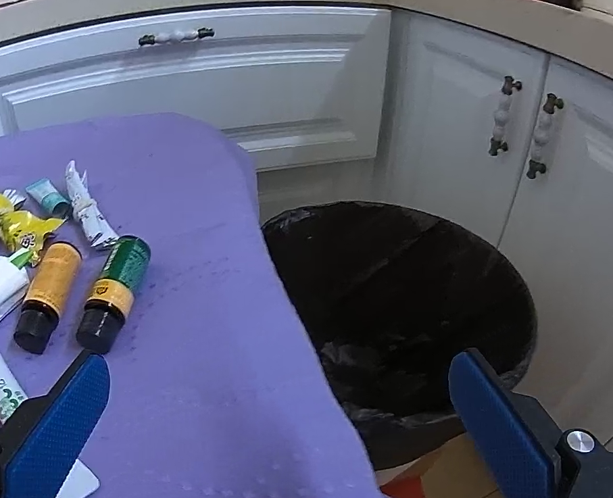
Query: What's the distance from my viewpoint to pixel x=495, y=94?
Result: 534 mm
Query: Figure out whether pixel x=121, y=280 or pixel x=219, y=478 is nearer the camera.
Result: Pixel x=219, y=478
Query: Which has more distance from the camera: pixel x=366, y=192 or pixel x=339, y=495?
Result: Pixel x=366, y=192
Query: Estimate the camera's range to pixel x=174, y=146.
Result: 383 mm
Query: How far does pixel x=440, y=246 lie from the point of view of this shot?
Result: 438 mm
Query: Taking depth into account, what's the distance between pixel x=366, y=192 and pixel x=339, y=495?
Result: 852 mm
